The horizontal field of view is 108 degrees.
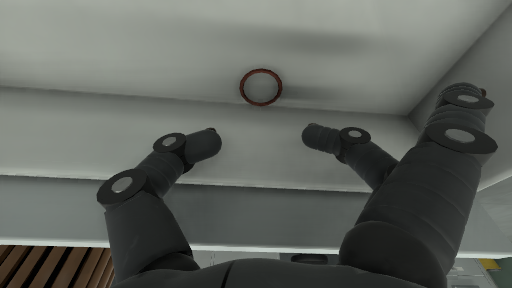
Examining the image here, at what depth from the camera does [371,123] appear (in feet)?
0.642

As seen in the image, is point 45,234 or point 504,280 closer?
point 45,234

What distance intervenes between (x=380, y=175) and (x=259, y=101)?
137mm

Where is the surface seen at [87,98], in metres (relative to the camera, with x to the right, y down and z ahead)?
(-0.165, -0.044, 0.184)

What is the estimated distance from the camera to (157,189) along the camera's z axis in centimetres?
9.4

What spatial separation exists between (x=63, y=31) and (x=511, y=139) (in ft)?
1.091

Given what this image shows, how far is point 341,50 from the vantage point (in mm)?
156

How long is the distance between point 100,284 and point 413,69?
67.3 cm

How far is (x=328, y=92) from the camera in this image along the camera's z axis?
0.187 m

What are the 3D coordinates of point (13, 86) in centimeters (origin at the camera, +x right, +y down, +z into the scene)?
(-23.8, -5.6, 18.5)

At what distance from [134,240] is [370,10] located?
0.191 metres

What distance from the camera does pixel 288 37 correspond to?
0.149 metres

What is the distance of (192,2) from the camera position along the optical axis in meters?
0.132

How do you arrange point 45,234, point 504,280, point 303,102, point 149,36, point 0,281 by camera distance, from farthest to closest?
point 504,280 > point 0,281 > point 303,102 > point 149,36 > point 45,234

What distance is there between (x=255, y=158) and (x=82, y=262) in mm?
508

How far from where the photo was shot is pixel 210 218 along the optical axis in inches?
5.15

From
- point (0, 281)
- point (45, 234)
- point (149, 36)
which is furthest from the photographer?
point (0, 281)

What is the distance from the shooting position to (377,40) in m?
0.150

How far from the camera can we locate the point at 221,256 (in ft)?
4.697

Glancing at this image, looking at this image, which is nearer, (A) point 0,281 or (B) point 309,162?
(B) point 309,162

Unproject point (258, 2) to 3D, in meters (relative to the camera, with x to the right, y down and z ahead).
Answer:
(0.002, -0.099, 0.132)

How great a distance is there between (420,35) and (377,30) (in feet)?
0.115

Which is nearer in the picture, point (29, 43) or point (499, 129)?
point (499, 129)
